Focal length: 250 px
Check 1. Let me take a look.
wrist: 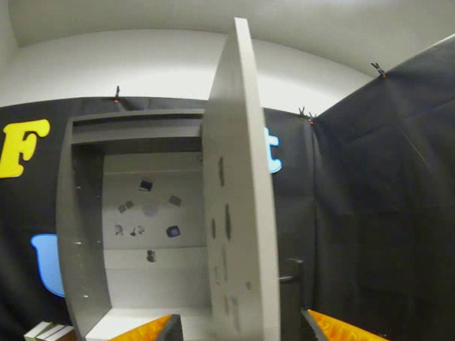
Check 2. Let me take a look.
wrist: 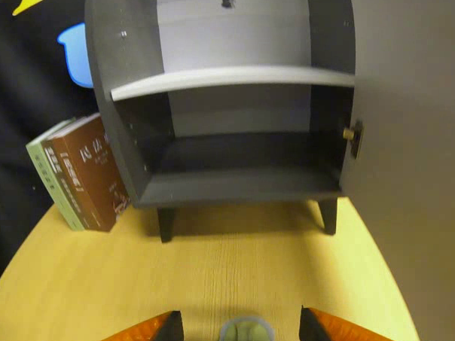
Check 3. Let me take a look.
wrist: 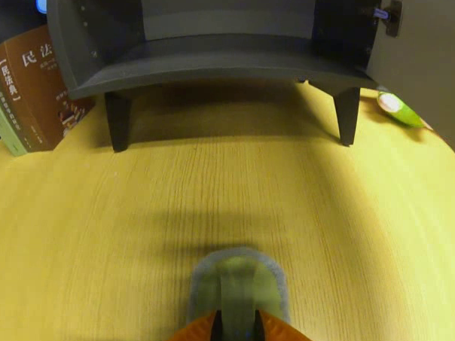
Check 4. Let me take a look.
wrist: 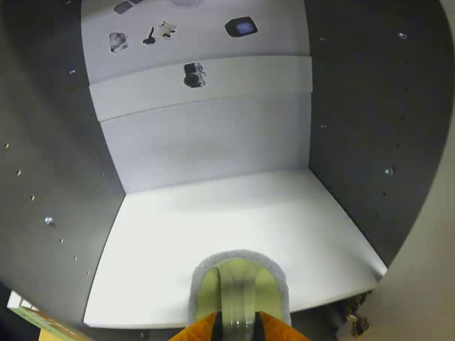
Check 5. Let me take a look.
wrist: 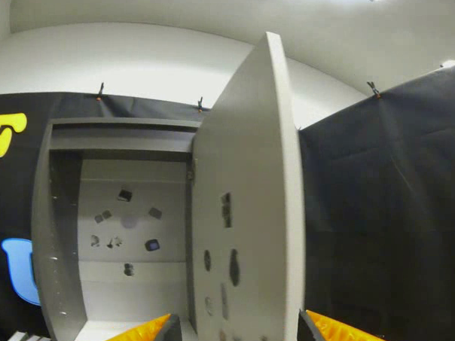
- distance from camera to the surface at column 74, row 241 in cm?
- 59.9 centimeters
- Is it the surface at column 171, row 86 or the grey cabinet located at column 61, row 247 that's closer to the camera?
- The grey cabinet located at column 61, row 247
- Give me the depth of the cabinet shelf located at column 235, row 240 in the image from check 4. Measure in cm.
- 28.1 centimeters
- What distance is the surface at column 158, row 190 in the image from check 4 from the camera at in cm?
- 40.8 centimeters
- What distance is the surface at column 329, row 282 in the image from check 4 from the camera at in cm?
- 20.9 centimeters
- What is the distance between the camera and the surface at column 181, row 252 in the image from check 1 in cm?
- 74.9 centimeters
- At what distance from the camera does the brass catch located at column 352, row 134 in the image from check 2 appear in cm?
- 31.8 centimeters
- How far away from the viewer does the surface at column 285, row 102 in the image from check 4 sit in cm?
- 37.6 centimeters
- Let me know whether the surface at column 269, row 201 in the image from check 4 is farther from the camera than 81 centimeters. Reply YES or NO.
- NO
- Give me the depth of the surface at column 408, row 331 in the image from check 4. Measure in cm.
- 14.1 centimeters
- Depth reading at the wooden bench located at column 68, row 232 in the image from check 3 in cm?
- 23.4 centimeters
